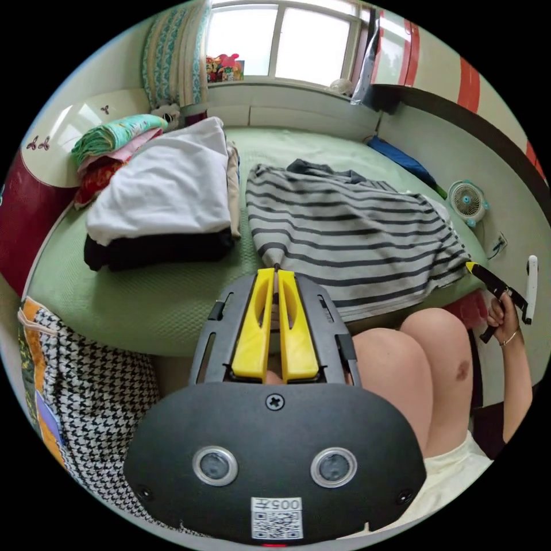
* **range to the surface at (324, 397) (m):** 0.047
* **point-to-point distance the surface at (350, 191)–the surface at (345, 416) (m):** 0.487
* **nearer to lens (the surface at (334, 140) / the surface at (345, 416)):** surface at (345, 416)
